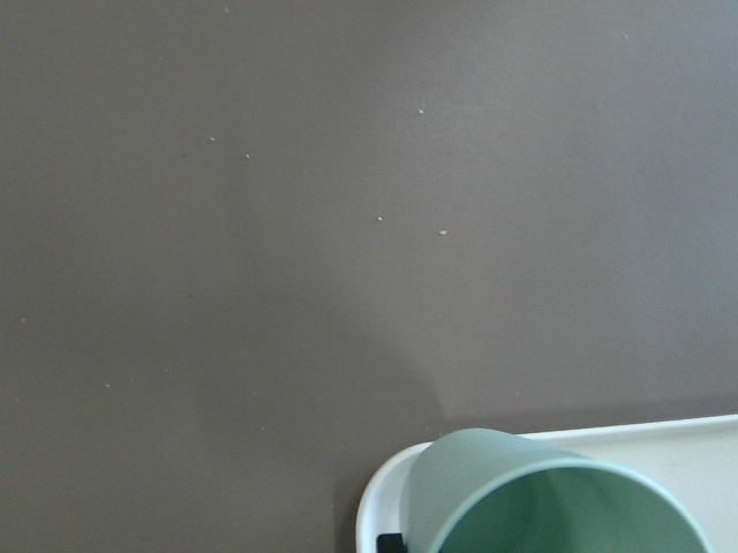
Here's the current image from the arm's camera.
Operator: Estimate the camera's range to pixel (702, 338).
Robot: Approx. 0.278 m
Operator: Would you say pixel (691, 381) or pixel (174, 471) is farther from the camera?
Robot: Pixel (691, 381)
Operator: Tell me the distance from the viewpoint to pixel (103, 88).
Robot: Approx. 0.239 m
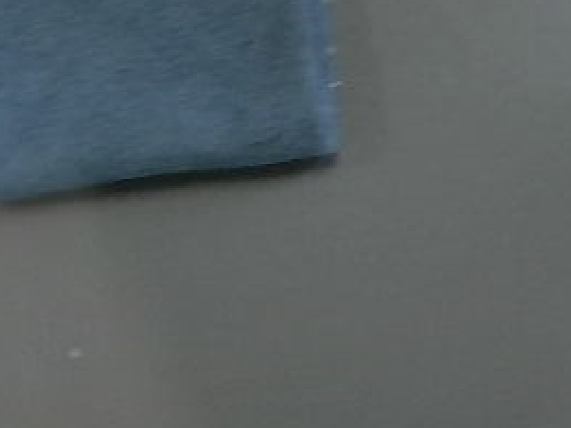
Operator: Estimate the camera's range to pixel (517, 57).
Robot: Approx. 0.310 m
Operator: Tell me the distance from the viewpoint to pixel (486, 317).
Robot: Approx. 0.302 m
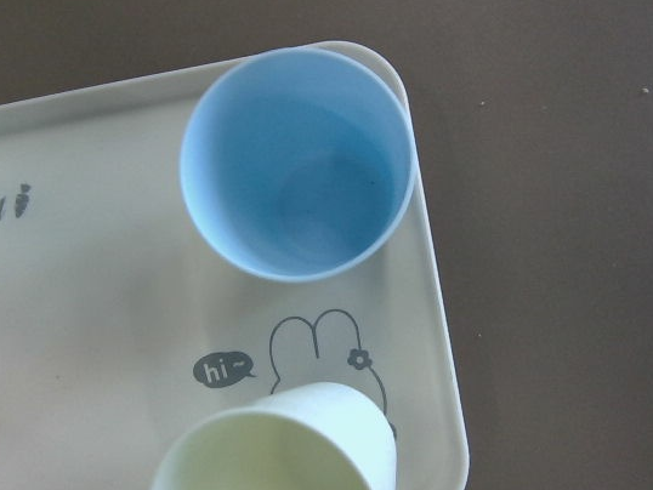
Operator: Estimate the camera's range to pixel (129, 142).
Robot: Approx. 0.278 m
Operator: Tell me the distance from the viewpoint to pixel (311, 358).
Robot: Approx. 0.255 m
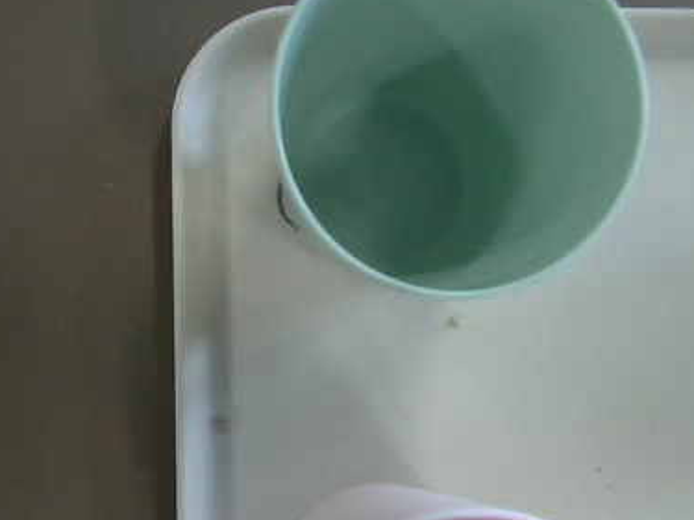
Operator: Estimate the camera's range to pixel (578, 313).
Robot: Approx. 0.259 m
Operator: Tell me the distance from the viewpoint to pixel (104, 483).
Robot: Approx. 0.236 m
